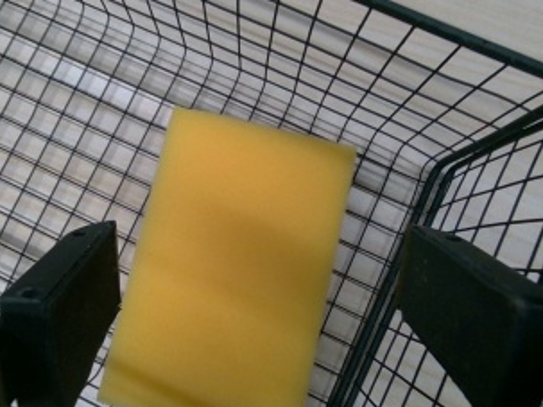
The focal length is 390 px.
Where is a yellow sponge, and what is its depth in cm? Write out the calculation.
Pixel: (208, 366)
Edge pixels: (137, 254), (323, 298)
Span in pixels = sqrt((323 - 137)^2 + (298 - 254)^2) = 191 px
Actual span: about 6.5 cm
Distance from the camera = focal length * actual span / span in pixels = 390 * 6.5 / 191 = 13.3 cm
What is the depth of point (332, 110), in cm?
16.4
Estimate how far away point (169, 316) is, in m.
0.131
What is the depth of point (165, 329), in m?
0.131
